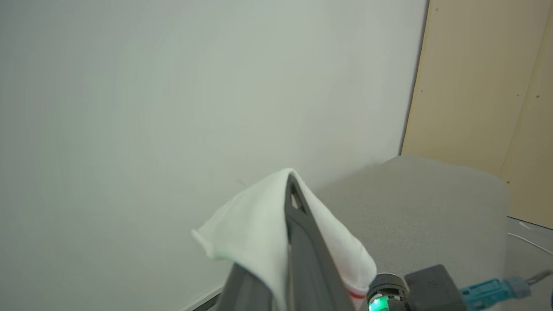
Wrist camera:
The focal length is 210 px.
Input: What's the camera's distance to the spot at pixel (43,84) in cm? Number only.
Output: 34.4
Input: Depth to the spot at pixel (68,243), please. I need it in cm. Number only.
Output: 41.9
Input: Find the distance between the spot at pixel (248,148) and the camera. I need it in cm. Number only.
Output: 64.9
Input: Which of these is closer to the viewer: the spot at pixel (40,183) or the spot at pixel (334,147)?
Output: spot at pixel (40,183)
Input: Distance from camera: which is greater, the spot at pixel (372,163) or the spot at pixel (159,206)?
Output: spot at pixel (372,163)
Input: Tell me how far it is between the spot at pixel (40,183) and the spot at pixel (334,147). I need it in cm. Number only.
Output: 89.8
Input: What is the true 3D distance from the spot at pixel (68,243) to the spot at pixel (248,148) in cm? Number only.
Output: 46.8
